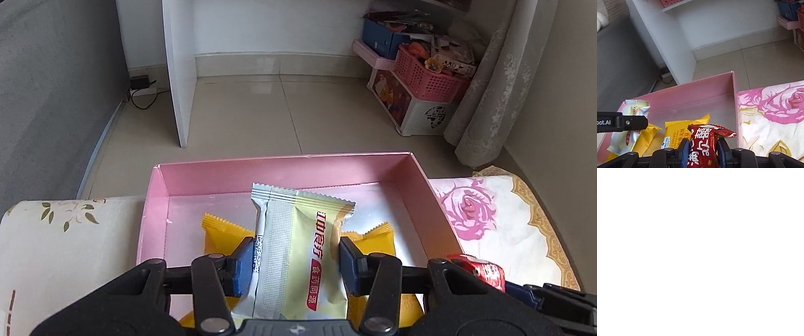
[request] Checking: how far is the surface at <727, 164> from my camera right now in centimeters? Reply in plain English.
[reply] Depth: 8.8 cm.
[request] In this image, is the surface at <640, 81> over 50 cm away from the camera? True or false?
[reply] true
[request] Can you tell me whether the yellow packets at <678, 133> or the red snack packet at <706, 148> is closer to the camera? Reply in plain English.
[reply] Pretty sure it's the red snack packet.
